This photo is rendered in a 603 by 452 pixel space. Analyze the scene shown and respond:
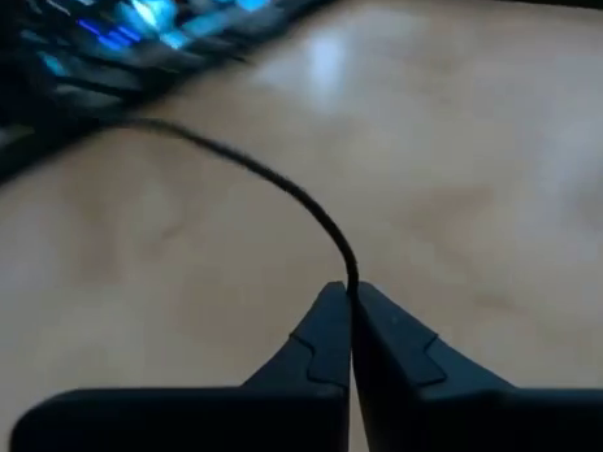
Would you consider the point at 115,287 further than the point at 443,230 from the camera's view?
Yes

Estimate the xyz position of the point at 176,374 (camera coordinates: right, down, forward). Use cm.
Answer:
(-5.2, 6.1, 17.5)

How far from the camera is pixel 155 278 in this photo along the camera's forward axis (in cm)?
22.4

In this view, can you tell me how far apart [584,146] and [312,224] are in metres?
0.130

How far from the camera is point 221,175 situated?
0.277 metres

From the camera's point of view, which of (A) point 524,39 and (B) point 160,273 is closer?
(B) point 160,273

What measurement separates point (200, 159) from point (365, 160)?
0.423ft

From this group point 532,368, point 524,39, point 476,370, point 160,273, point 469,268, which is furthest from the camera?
point 524,39

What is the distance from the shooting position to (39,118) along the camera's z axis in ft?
1.313

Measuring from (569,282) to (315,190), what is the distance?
5.10 inches

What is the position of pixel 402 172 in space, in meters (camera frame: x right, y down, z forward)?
(0.052, -0.028, 0.218)

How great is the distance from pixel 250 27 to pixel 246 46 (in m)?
0.019

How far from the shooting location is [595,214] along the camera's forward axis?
0.161 m

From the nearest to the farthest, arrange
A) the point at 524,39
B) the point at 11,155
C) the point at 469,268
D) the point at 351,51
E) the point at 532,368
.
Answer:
the point at 532,368, the point at 469,268, the point at 524,39, the point at 351,51, the point at 11,155

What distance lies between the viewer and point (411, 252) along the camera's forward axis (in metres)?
0.178

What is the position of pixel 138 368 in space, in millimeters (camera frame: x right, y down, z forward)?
(-71, 62, 184)

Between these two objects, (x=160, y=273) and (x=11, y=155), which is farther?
(x=11, y=155)

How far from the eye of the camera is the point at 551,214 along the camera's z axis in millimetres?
167

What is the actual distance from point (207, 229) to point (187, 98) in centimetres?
21.4

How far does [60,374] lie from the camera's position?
0.197 meters

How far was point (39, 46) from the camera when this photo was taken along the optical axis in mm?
388

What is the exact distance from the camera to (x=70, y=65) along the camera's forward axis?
16.13 inches

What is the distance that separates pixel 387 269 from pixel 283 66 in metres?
0.266
